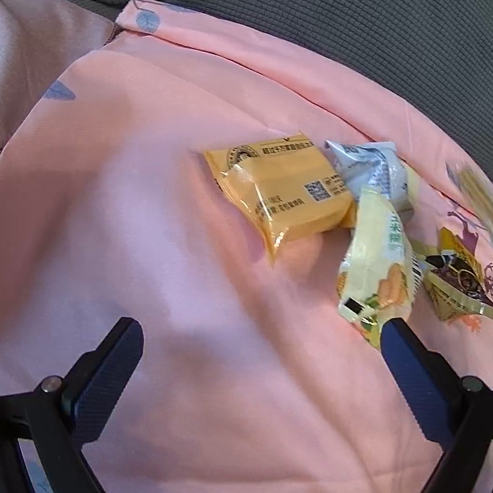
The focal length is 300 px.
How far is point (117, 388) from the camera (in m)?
0.08
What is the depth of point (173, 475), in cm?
9.5
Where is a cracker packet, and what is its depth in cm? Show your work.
Pixel: (282, 183)
Edges: (254, 143), (314, 233)
Size in pixels = √((314 - 254)² + (233 - 143)²) = 108 px
True size ≈ 6.3 cm
Depth = focal length × true size / size in pixels = 300 × 6.3 / 108 = 17.5 cm
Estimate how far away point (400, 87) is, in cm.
27.5
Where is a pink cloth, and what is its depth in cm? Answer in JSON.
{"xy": [260, 428], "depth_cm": 12.3}
